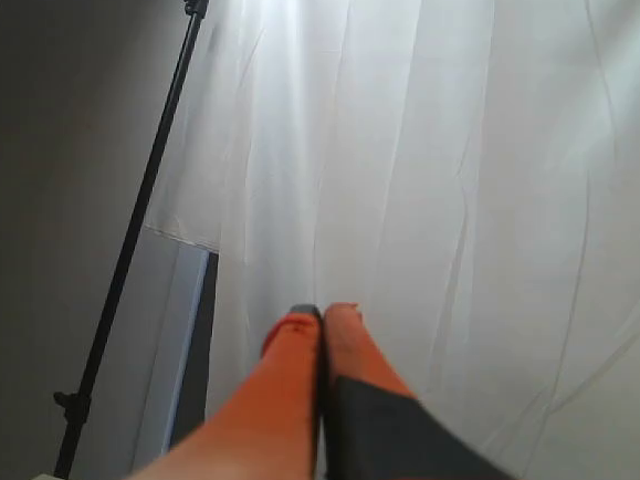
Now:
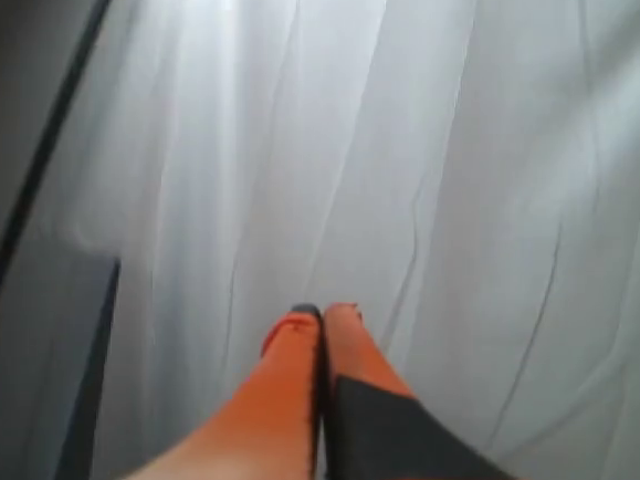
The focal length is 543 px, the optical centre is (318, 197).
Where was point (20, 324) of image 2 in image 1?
[124, 331]
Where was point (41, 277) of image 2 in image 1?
[141, 286]
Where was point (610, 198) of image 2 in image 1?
[626, 149]
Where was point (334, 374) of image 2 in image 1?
on the gripper
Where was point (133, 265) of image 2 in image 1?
[227, 250]
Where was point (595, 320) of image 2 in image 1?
[630, 255]
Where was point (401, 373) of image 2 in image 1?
[465, 319]
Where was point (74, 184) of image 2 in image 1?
[177, 188]
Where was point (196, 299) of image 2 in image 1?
[282, 271]
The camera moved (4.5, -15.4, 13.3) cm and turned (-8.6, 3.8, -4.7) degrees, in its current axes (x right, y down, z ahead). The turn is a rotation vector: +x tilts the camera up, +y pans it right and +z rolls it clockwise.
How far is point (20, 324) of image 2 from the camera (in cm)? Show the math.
In image 1: (124, 331)
Lens distortion: small
Without the rotation = (124, 331) rotated by (8.6, -3.8, 4.7) degrees = (80, 232)
Disparity in y = 232 - 324 = -92 px
Pixels from centre = 232 - 197 = 35 px
Depth = (focal length × move down - pixels from centre × move ahead) / disparity = (543 × (-15.4) - 35 × 13.3) / (-92) = (-8362.2 - 465.5) / (-92) = -8827.7 / (-92) = 96.0 cm
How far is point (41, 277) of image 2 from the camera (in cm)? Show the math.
In image 1: (141, 286)
Lens distortion: small
Without the rotation = (141, 286) rotated by (8.6, -3.8, 4.7) degrees = (99, 189)
Disparity in y = 189 - 277 = -88 px
Pixels from centre = 189 - 197 = -8 px
Depth = (focal length × move down - pixels from centre × move ahead) / disparity = (543 × (-15.4) - (-8) × 13.3) / (-88) = (-8362.2 - (-106.4)) / (-88) = -8255.8 / (-88) = 93.8 cm
